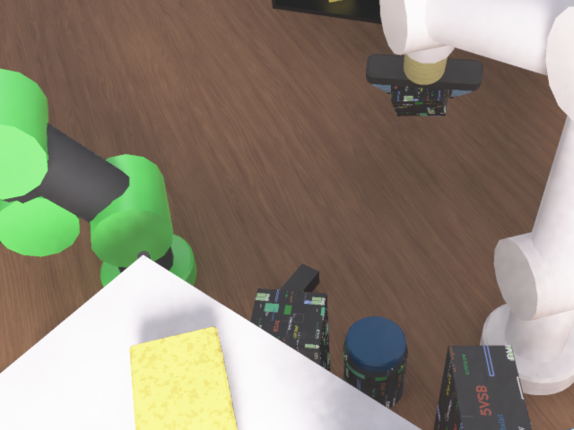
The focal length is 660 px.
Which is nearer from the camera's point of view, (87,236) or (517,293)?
(517,293)

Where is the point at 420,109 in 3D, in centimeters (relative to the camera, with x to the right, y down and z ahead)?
(20.3, -16.1, 100.8)

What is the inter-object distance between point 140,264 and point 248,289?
1.249ft

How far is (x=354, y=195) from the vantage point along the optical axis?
1070 millimetres

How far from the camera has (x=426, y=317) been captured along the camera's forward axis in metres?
0.889

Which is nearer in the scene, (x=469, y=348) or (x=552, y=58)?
(x=552, y=58)

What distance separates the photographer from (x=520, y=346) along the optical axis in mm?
784

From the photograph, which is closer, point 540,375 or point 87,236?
point 540,375

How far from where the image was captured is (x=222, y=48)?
4.700ft

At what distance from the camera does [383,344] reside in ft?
2.443

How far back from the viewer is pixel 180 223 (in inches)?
41.42

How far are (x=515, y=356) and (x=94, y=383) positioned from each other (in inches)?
20.45

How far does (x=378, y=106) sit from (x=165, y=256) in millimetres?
540

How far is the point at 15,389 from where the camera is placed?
1.624 feet

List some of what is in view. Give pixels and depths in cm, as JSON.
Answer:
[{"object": "box", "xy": [419, 101], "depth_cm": 98.2}, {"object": "jar", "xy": [376, 359], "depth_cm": 73.1}]

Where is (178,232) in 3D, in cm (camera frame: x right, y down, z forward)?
(-17.1, 2.8, 103.8)

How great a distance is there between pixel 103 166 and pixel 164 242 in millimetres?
124

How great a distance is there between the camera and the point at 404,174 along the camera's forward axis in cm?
109.9
